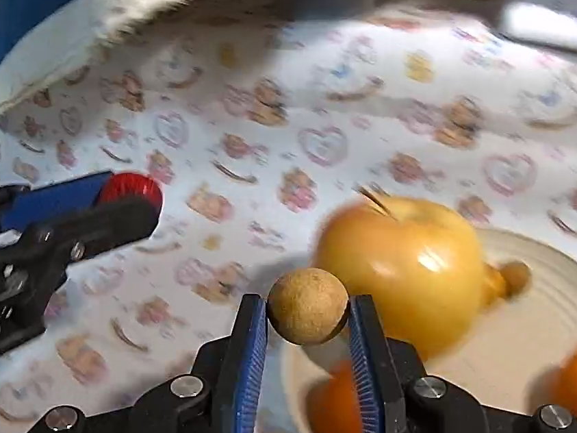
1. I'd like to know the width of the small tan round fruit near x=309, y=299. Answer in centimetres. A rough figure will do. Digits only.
2
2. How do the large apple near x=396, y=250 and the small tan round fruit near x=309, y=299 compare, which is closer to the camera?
small tan round fruit
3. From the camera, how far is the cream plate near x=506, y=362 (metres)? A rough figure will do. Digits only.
0.20
